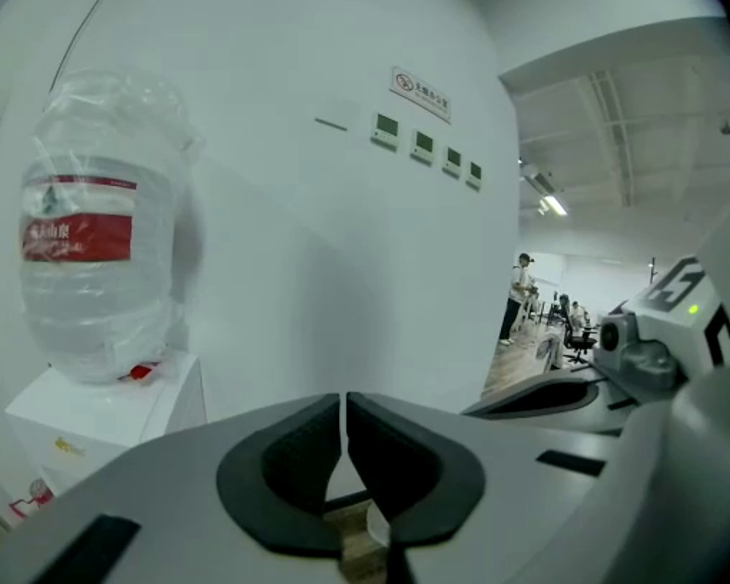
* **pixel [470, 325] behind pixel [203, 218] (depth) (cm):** 46
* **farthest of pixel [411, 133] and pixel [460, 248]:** pixel [460, 248]
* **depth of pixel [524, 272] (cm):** 422
